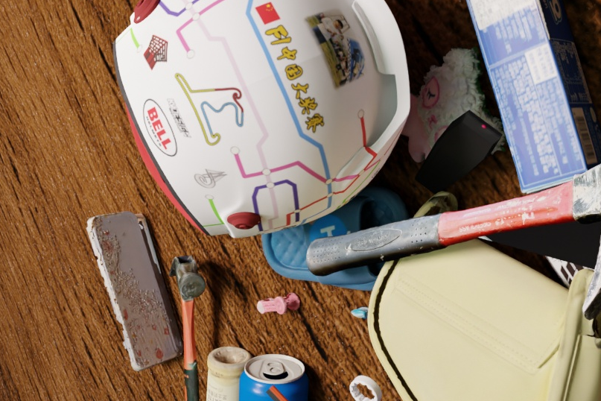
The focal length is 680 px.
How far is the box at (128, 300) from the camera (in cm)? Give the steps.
Edge pixels: (111, 213), (161, 362)
Real span parallel to the image plane ~ 22.0 cm
Apparent span = sqrt((161 - 111)**2 + (362 - 213)**2) = 157 px
Distance = focal length * real span / apparent span = 680 * 22.0 / 157 = 95.3 cm
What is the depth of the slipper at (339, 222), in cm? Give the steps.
Edge pixels: (274, 270), (407, 210)
Real span parallel to the image plane ~ 15.0 cm
Apparent span = sqrt((407 - 274)**2 + (270 - 210)**2) = 146 px
Distance = focal length * real span / apparent span = 680 * 15.0 / 146 = 69.9 cm
